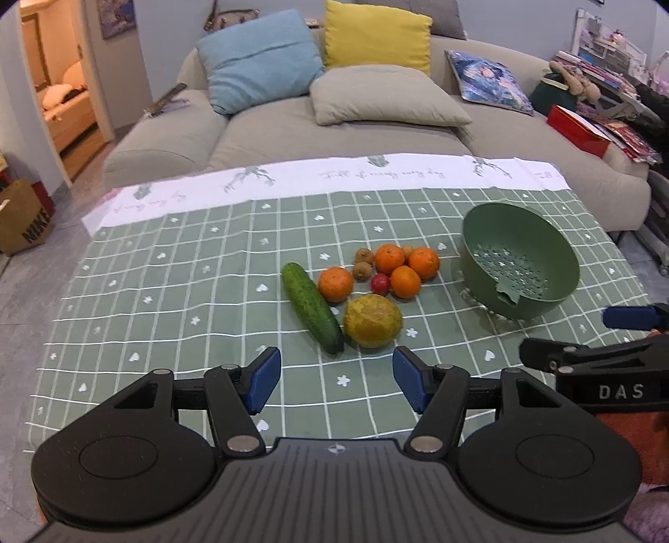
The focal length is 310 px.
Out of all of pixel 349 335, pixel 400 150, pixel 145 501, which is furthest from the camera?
pixel 400 150

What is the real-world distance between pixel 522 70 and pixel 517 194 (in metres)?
1.05

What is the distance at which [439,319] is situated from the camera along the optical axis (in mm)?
391

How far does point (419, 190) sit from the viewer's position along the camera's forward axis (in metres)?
0.59

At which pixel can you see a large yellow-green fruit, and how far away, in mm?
(372, 320), 329 mm

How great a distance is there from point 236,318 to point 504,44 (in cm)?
175.3

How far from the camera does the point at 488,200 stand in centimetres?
57.1

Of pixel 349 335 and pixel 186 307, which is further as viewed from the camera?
pixel 186 307

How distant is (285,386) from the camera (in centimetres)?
33.4

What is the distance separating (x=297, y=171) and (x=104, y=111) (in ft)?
8.60

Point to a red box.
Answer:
[579, 134]

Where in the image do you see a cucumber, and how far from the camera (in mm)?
(312,307), 366 mm

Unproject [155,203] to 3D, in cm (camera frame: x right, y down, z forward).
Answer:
(-39.6, -16.6, 58.5)

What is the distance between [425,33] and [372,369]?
4.197 ft

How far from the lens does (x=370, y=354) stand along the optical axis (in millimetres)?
360

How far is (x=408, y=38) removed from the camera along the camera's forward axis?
0.92 metres

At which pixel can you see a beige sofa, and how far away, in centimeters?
(337, 130), 75.8 centimeters

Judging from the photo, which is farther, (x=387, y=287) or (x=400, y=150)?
(x=400, y=150)

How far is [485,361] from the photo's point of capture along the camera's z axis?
349 mm

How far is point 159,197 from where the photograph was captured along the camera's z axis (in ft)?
1.96

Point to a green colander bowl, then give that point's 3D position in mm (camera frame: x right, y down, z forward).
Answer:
[521, 261], at (308, -29, 455)

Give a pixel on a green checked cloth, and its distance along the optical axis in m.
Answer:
(188,284), 0.432 m

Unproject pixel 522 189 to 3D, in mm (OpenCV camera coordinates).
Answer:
(429, -209, 609)
